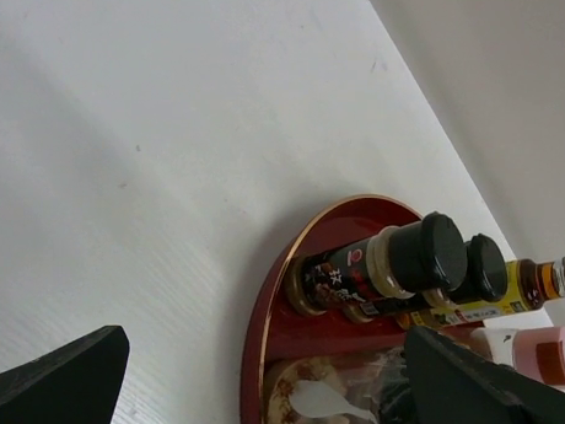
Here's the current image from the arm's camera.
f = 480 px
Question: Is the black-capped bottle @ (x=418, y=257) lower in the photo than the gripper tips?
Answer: No.

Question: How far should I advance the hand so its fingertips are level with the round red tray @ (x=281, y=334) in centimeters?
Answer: 8

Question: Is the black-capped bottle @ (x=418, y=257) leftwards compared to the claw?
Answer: No.

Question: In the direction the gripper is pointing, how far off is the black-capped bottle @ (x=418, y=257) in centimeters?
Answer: 8

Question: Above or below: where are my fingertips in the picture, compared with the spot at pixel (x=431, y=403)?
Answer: Above.

